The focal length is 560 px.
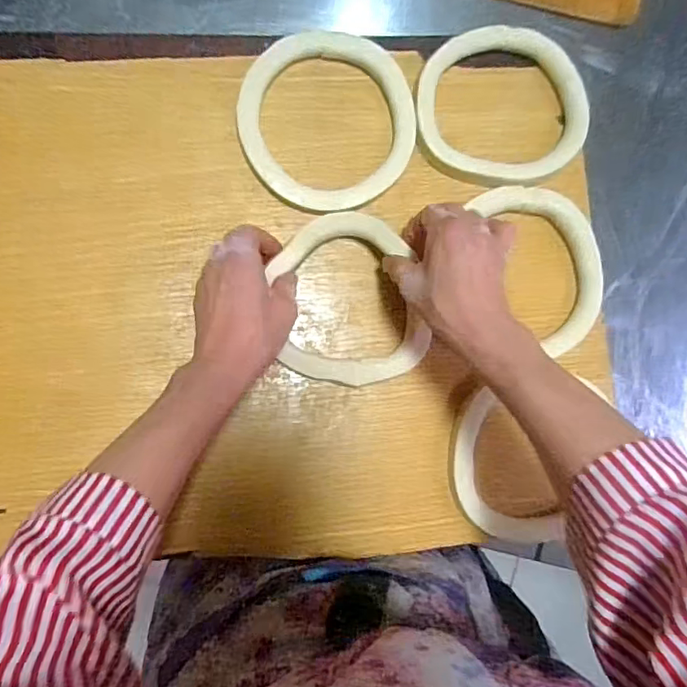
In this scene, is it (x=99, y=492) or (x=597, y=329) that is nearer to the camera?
(x=99, y=492)

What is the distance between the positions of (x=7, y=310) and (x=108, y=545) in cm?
25.6

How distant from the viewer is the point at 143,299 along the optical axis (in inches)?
18.62

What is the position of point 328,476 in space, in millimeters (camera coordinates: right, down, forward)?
(-13, 114, 484)

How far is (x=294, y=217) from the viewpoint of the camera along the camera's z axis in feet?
1.621

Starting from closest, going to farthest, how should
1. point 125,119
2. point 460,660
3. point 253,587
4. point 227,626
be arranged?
point 460,660
point 227,626
point 253,587
point 125,119

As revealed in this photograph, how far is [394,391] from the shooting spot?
49.6 centimetres

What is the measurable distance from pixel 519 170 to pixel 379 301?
0.598ft

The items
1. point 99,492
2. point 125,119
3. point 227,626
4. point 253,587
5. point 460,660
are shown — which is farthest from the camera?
point 125,119

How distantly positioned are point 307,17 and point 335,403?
36.3 cm

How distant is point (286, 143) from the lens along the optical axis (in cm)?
50.1

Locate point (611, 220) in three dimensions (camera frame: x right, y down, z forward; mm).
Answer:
(267, -123, 567)

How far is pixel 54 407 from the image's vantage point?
451 mm

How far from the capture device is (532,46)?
53.2cm

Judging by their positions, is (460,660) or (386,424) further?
(386,424)

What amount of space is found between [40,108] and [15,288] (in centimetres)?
15.8

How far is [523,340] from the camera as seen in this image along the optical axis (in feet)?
1.244

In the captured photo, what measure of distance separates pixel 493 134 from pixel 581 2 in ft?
0.580

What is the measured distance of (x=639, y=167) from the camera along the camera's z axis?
0.571m

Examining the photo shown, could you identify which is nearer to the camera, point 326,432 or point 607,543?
point 607,543

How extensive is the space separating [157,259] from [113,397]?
0.397 ft

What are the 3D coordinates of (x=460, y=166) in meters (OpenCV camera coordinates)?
(0.106, -0.162, 0.517)

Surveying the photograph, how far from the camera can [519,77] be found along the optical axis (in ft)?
1.778
